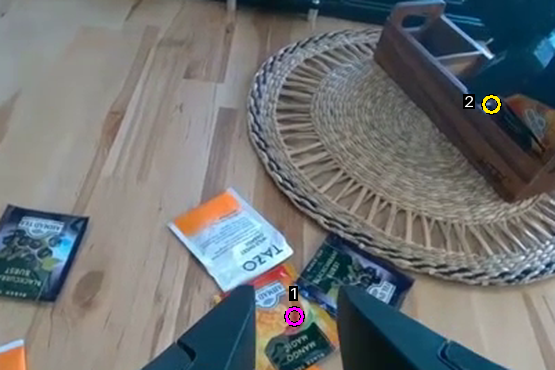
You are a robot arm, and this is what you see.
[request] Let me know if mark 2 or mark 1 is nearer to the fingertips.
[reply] mark 1
